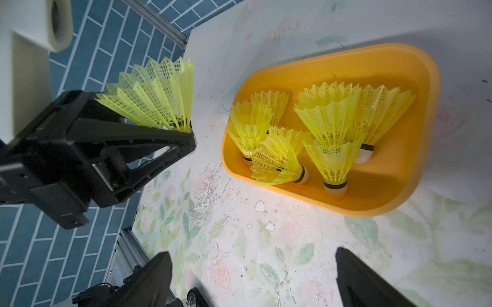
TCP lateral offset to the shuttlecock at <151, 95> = left: 7.5 cm
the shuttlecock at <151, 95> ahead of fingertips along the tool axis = 7.5 cm
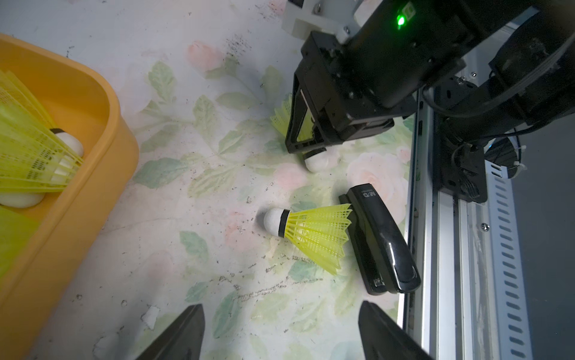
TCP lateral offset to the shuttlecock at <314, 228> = right: 3.0 cm
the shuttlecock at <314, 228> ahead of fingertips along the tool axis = 8.6 cm
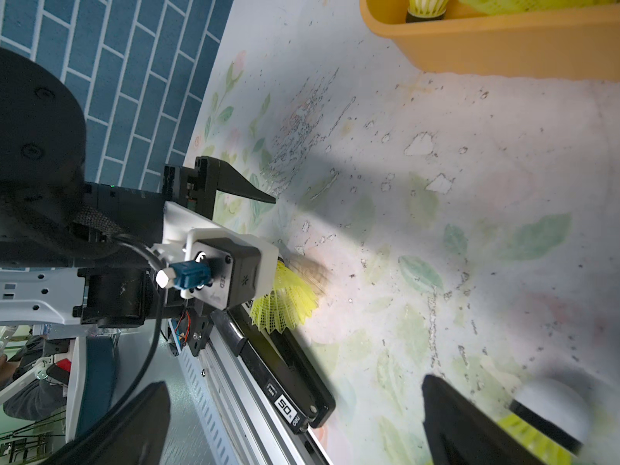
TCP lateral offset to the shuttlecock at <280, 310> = left: 0.9 cm
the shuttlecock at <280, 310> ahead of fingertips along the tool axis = 15.4 cm
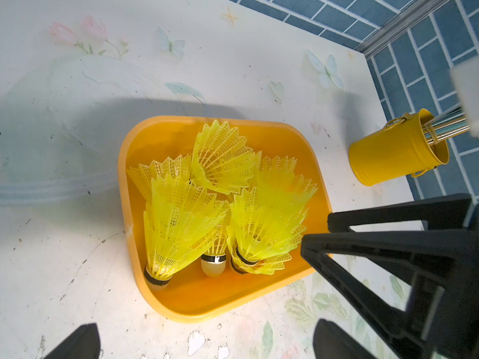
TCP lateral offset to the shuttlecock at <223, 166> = right: 1.8 cm
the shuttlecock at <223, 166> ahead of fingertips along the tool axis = 16.2 cm
